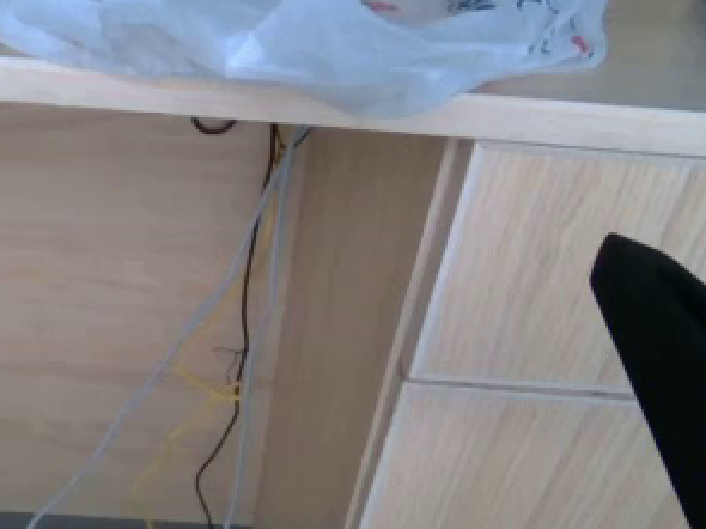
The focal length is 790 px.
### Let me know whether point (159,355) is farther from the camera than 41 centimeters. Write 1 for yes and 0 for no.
1

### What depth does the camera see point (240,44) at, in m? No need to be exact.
0.23 meters

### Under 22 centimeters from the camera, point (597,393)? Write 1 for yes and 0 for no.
0

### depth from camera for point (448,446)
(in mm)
447 millimeters

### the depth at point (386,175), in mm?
442 millimeters

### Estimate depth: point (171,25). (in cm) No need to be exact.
21 centimeters

